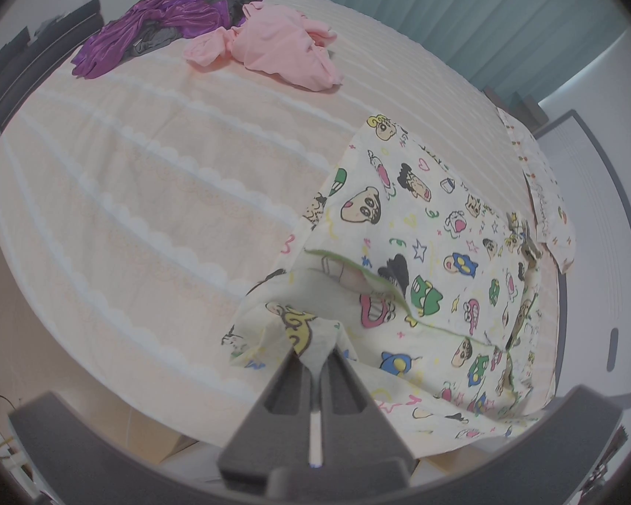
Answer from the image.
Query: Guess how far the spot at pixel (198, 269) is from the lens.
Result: 14.2 centimetres
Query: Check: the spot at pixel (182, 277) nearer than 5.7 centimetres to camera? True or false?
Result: false
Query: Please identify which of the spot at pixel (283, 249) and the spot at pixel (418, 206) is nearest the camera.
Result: the spot at pixel (283, 249)
